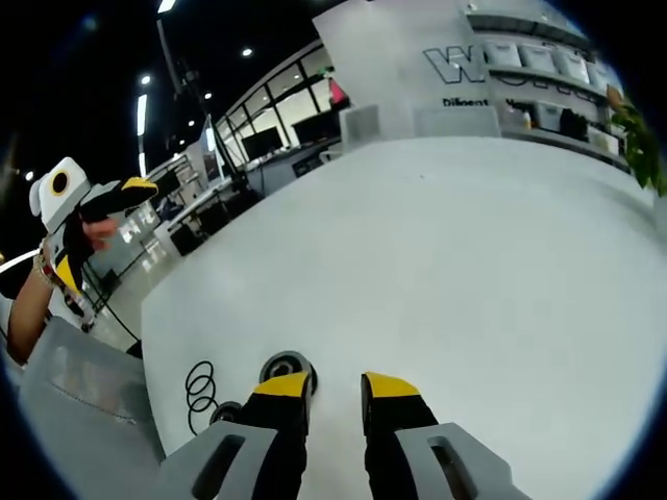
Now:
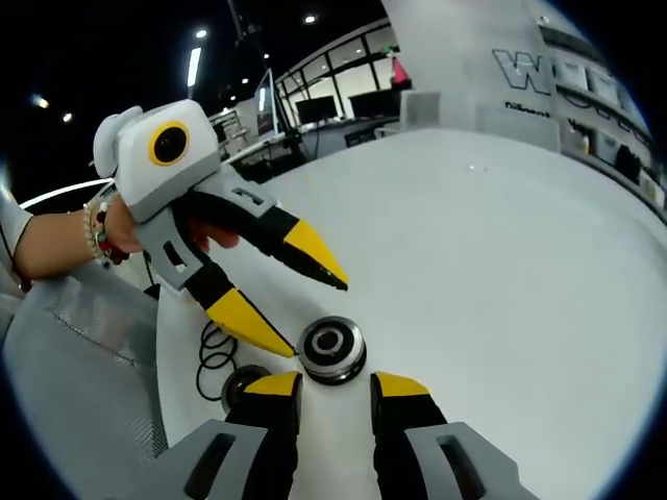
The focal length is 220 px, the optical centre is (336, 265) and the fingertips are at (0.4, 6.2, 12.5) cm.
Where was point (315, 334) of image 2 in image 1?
[271, 369]
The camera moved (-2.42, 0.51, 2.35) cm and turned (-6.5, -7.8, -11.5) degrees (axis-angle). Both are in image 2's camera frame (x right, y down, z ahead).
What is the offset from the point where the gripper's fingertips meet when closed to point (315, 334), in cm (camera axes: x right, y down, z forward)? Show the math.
In image 1: (271, 369)
Lens distortion: too large to triangulate
Estimated depth ≈ 13.3 cm
Right of the camera = (x - centre x) × depth / focal length = (315 - 336) × 13.3 / 220 = -1.3 cm
Down from the camera = (y - centre y) × depth / focal length = (334 - 265) × 13.3 / 220 = 4.2 cm
From the fingertips = (right, down, depth) - fingertips = (-1.3, 4.2, 13.3) - (0.4, 6.2, 12.5) = (-1.7, -2.0, 0.8) cm
Between the fingers? no
